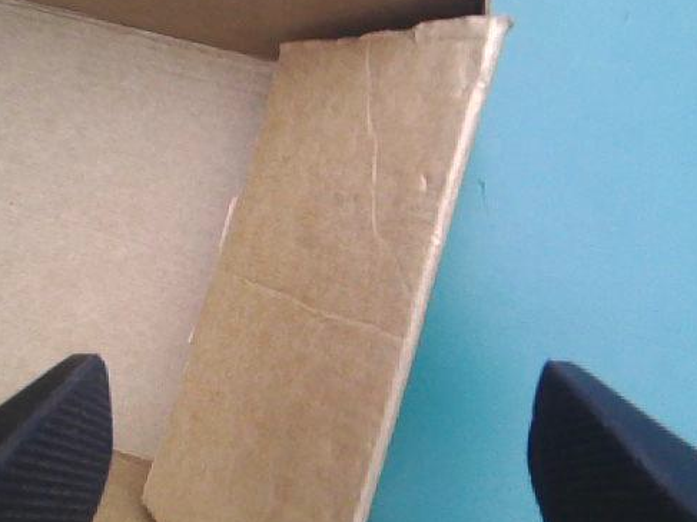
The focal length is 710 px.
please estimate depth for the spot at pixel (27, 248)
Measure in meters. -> 0.302 meters
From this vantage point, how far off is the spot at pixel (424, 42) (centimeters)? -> 20.5 centimeters
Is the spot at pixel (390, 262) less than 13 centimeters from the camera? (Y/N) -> N
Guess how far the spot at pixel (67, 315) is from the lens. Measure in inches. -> 11.8 inches
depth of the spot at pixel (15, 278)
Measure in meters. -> 0.302 meters
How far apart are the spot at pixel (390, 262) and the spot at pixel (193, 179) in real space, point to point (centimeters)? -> 13.4 centimeters
